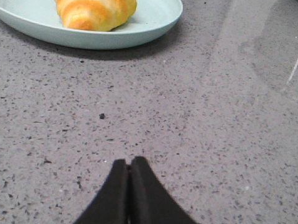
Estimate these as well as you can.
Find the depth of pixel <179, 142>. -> Approx. 196 mm.
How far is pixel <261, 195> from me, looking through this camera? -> Approx. 177 mm.
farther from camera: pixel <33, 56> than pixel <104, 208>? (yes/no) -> Yes.
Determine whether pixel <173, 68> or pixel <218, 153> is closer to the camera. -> Pixel <218, 153>.
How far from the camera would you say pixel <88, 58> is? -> Approx. 256 mm.
